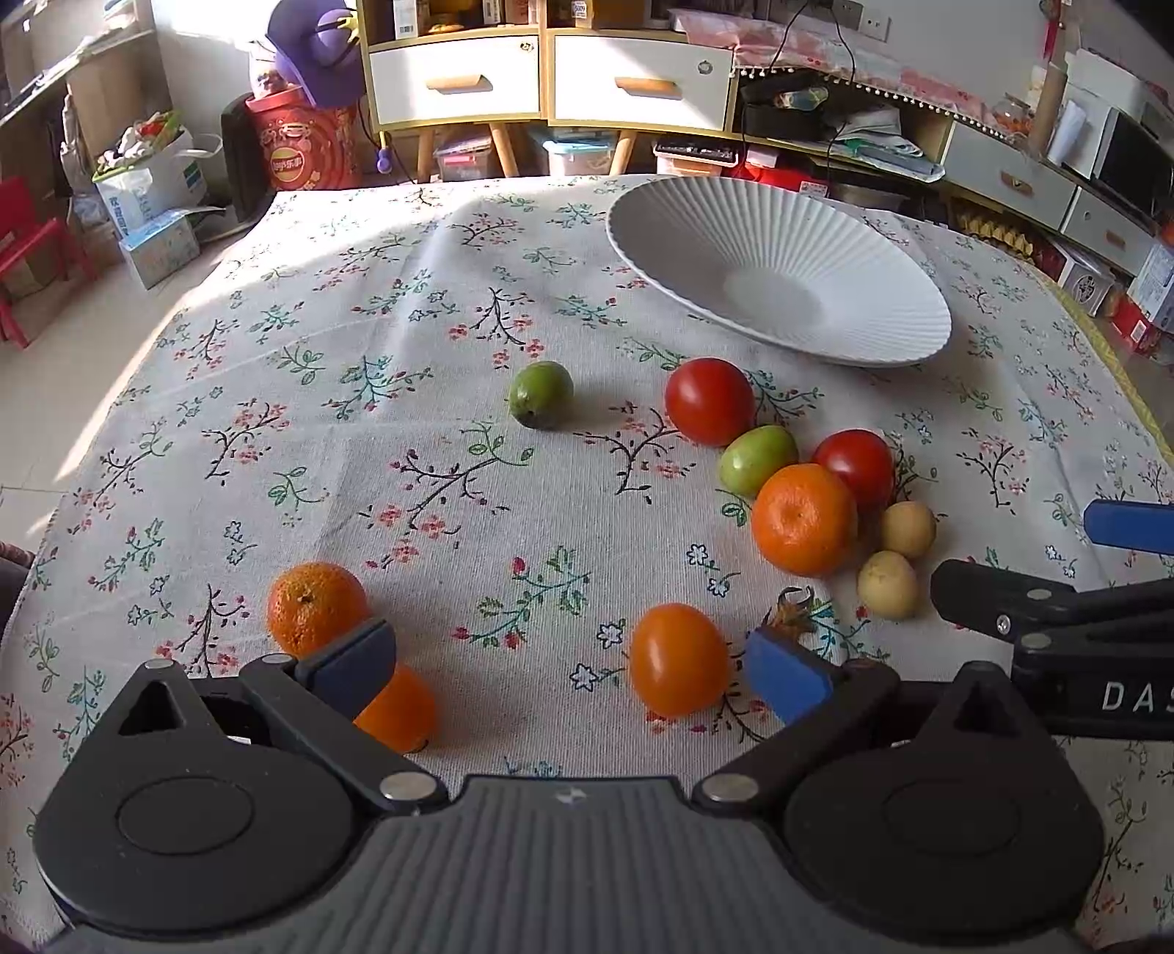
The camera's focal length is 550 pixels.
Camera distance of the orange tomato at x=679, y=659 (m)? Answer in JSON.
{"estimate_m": 0.155}
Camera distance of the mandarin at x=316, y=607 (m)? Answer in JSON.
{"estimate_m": 0.160}
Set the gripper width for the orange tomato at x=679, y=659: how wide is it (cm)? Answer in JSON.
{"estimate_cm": 3.1}
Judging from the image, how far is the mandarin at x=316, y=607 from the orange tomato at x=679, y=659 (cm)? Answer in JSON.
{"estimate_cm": 11.5}
